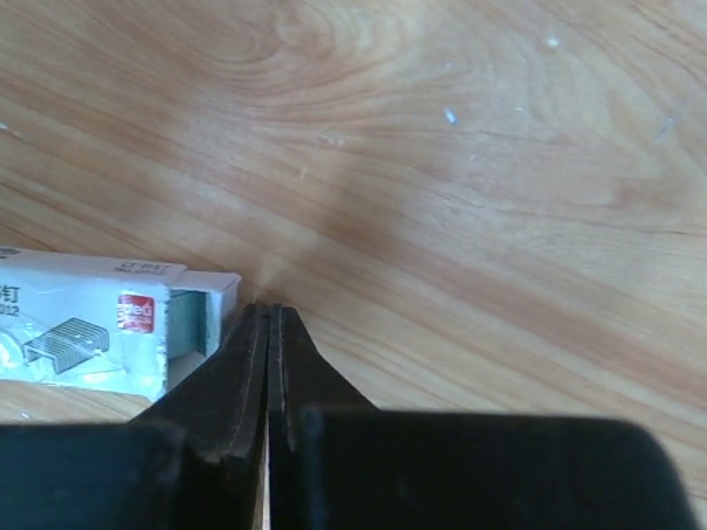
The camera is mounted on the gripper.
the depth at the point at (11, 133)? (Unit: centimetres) about 13.2 cm
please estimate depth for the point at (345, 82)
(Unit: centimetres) about 13.2 cm
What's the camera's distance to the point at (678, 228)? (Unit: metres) about 0.146 m
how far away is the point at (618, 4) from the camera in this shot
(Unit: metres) about 0.129 m
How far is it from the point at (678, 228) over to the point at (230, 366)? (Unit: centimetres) about 10.8 cm
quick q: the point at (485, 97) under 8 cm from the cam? no
